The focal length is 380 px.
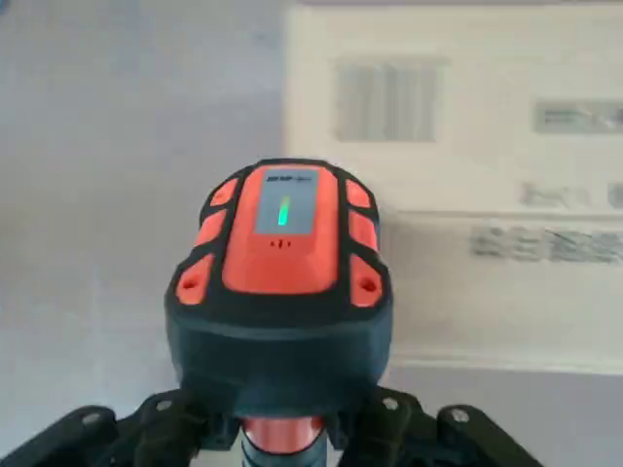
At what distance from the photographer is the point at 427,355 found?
22.1 cm

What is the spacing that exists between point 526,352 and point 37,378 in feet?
2.085

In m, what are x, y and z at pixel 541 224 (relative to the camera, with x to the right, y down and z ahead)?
(0.123, -0.007, 0.203)

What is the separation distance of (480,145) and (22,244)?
567 mm

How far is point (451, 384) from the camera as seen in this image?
0.486 m

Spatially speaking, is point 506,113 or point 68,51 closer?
point 506,113

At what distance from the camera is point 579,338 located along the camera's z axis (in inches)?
8.39

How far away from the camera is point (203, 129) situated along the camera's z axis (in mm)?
442

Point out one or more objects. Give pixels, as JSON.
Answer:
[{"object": "black-and-orange barcode scanner", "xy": [286, 234]}]

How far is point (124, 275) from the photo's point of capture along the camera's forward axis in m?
0.493

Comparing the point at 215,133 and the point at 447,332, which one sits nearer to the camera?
the point at 447,332

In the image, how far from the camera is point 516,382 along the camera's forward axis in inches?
18.85

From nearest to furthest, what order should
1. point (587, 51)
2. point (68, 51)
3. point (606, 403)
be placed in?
point (587, 51) → point (68, 51) → point (606, 403)

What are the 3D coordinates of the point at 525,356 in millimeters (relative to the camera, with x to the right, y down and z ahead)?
(122, 69, 217)

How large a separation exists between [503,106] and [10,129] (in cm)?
55.4

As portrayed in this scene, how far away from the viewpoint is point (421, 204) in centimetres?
20.5

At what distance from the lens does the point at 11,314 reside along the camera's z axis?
0.523 metres

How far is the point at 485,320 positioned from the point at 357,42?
16.8 centimetres
